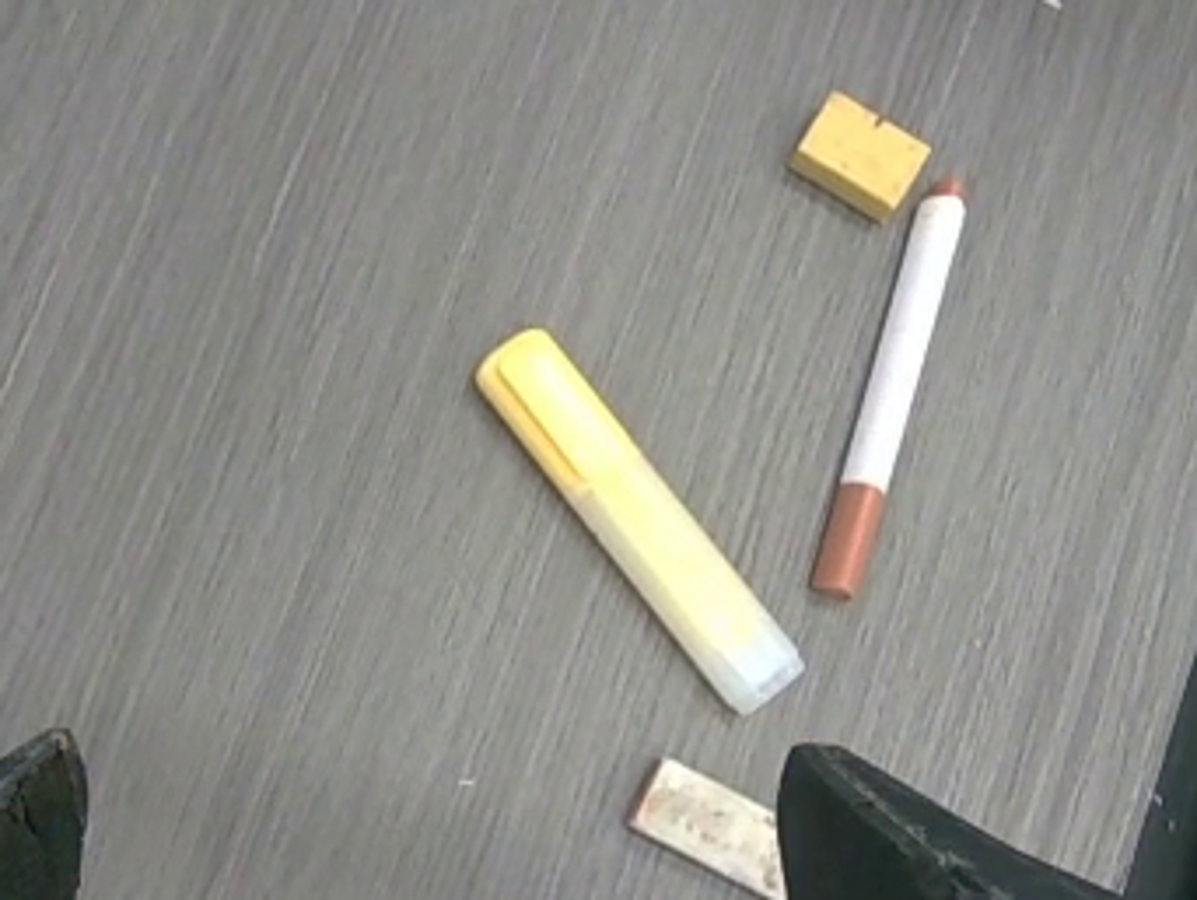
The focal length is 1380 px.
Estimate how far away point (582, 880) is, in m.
0.362
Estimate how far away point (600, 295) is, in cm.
38.6
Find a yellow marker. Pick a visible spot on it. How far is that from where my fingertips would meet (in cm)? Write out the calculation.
Where the fingertips would meet: at (444, 764), depth ≈ 14.9 cm
Yellow marker: at (530, 379), depth ≈ 36.7 cm
Forward = object depth - fingertip depth = 36.7 - 14.9 = 21.8 cm
Right of the fingertips ≈ 1.8 cm
Down from the fingertips ≈ -7.6 cm
Distance = sqrt(forward^2 + right^2 + down^2) = sqrt(21.8^2 + 1.8^2 + (-7.6)^2) = 23.2 cm
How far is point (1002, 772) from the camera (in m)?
0.369
